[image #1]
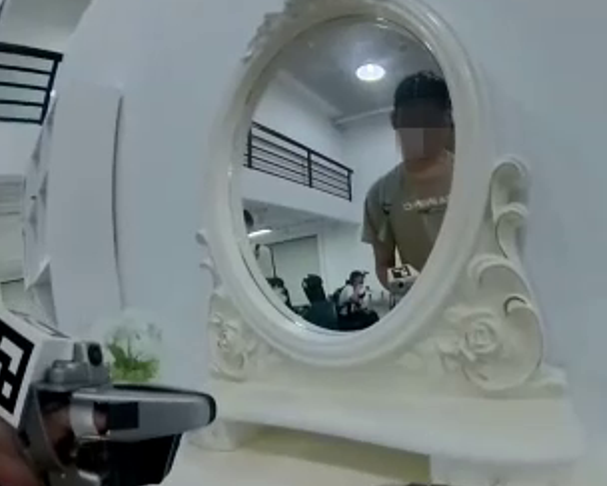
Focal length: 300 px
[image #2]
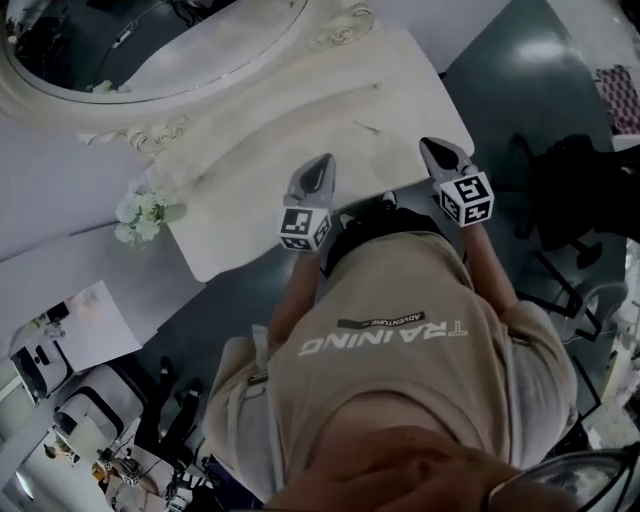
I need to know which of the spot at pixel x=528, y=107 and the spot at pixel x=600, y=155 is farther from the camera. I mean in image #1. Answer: The spot at pixel x=528, y=107.
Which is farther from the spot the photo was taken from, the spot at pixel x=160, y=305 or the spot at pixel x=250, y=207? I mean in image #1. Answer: The spot at pixel x=160, y=305.
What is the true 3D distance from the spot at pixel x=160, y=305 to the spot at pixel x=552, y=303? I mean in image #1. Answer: 94.4 cm.
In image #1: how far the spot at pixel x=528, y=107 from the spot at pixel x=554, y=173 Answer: 10.1 cm.
